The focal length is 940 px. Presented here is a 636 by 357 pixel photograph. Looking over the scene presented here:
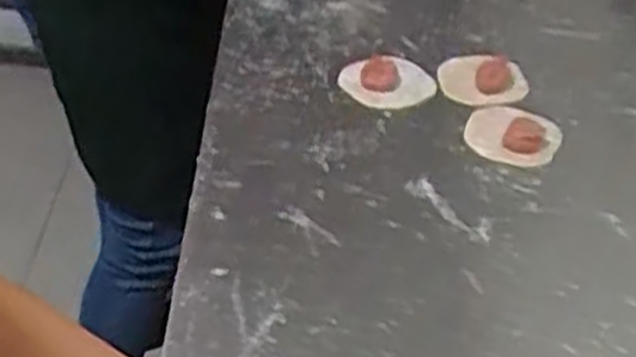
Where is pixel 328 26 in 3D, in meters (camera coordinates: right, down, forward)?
(0.011, -0.162, 1.011)

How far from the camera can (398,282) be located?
2.264ft

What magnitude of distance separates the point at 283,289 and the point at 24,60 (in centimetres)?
172.8

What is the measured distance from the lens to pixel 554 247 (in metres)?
0.711

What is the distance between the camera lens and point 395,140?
33.55 inches

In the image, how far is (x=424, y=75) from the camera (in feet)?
3.062

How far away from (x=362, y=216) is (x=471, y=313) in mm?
132

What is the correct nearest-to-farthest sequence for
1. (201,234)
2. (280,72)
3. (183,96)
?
(201,234)
(280,72)
(183,96)

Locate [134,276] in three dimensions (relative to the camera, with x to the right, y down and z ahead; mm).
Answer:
(-247, 133, 1275)

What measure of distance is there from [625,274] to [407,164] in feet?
0.726

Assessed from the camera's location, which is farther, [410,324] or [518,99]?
[518,99]

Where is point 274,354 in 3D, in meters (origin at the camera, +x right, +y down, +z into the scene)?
(-0.029, 0.118, 0.625)

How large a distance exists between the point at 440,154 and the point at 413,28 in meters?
0.221

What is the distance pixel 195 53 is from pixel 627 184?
550 millimetres

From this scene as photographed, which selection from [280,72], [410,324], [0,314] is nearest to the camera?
[0,314]

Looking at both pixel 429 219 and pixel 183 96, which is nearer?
pixel 429 219

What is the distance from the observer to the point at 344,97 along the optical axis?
89.4cm

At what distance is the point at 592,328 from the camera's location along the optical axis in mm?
640

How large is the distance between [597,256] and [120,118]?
0.680 m

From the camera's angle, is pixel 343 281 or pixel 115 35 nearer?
pixel 343 281

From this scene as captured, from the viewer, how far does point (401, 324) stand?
654mm

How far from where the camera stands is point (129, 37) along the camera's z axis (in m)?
1.179

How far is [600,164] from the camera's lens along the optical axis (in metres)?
0.836
